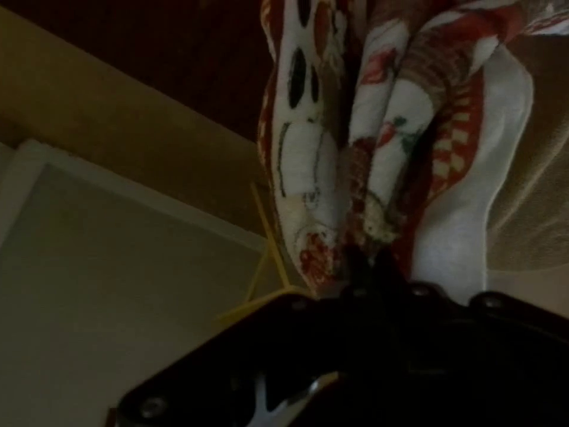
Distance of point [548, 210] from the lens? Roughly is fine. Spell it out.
sixty-eight centimetres
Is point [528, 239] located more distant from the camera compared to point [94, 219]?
no
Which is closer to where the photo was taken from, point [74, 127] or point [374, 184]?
point [374, 184]
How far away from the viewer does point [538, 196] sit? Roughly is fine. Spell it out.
sixty-five centimetres
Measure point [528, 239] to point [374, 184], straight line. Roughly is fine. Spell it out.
seventy-one centimetres
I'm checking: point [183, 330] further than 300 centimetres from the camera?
no
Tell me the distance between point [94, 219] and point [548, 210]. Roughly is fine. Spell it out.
one hundred fifty-five centimetres
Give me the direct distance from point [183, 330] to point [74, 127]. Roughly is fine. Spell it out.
eighty-six centimetres
